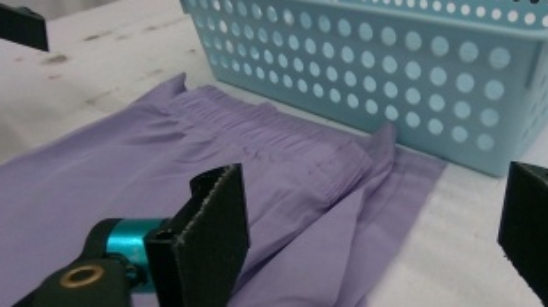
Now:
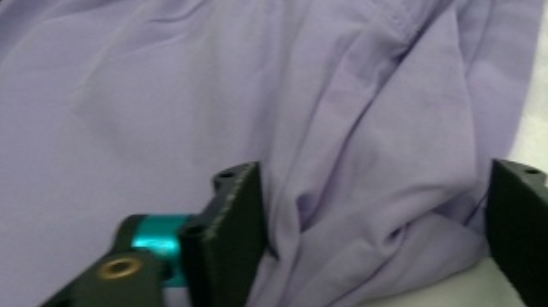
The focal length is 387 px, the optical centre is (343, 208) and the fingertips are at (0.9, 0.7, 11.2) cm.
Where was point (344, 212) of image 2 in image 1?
[248, 302]
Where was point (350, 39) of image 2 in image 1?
[285, 193]
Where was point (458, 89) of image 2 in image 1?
[346, 241]
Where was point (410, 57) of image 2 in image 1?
[328, 213]
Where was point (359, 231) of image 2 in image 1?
out of view
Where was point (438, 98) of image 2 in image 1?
[331, 244]
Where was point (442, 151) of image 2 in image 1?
[320, 278]
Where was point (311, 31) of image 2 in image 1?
[263, 183]
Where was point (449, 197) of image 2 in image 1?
out of view
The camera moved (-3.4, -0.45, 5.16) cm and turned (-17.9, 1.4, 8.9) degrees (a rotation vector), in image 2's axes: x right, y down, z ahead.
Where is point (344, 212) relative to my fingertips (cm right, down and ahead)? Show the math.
In image 1: (248, 302)
Lens distortion: small
Corrected for the turn = (248, 302) rotated by (17.9, -1.4, -8.9) degrees = (247, 194)
Disparity in x = 247 - 344 = -97 px
Pixels from centre = 247 - 343 = -96 px
Depth = (focal length * move right - pixels from centre * move ahead) / disparity = (387 * (-3.4) - (-96) * 5.16) / (-97) = (-1315.8 - (-495.36)) / (-97) = -820.44 / (-97) = 8.5 cm
Right of the camera = (x - centre x) * depth / focal length = (344 - 343) * 8.5 / 387 = 0.0 cm
Down from the camera = (y - centre y) * depth / focal length = (212 - 208) * 8.5 / 387 = 0.1 cm
Offset = (right, down, depth) - fingertips = (0.0, 0.1, 8.5) - (0.9, 0.7, 11.2) = (-0.9, -0.6, -2.7) cm
Is that point where the fingertips would close? maybe
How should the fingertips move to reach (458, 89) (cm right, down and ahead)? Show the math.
In image 1: (346, 241)
Lens distortion: small
Corrected for the turn = (346, 241) rotated by (17.9, -1.4, -8.9) degrees = (332, 119)
Disparity in x = 332 - 458 = -126 px
Pixels from centre = 332 - 343 = -11 px
Depth = (focal length * move right - pixels from centre * move ahead) / disparity = (387 * (-3.4) - (-11) * 5.16) / (-126) = (-1315.8 - (-56.76)) / (-126) = -1259.04 / (-126) = 10.0 cm
Right of the camera = (x - centre x) * depth / focal length = (458 - 343) * 10.0 / 387 = 3.0 cm
Down from the camera = (y - centre y) * depth / focal length = (89 - 208) * 10.0 / 387 = -3.1 cm
Offset = (right, down, depth) - fingertips = (3.0, -3.1, 10.0) - (0.9, 0.7, 11.2) = (2.1, -3.8, -1.2) cm
Is that point where the fingertips would close? no
